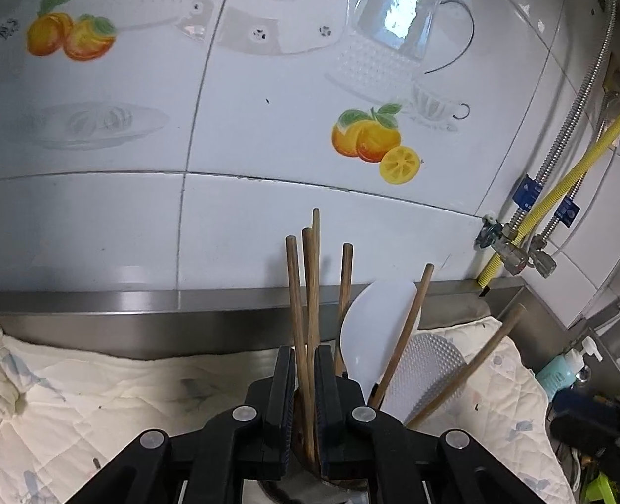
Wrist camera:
* **the white textured rice paddle at <423, 370> distance to camera:** 9 in.
* **distant one of the point at <342, 456>, the point at <369, 260>:** The point at <369, 260>.
* **true distance the white textured rice paddle at <423, 370> to the point at <261, 36>:** 10 in.
* **farther of the point at <533, 366> and the point at <261, 36>:** The point at <533, 366>.
* **measured depth of the point at <233, 49>:** 6 in.
* **camera depth of the point at <384, 169>:** 10 in.
* **viewer distance to the point at <321, 236>:** 11 in.
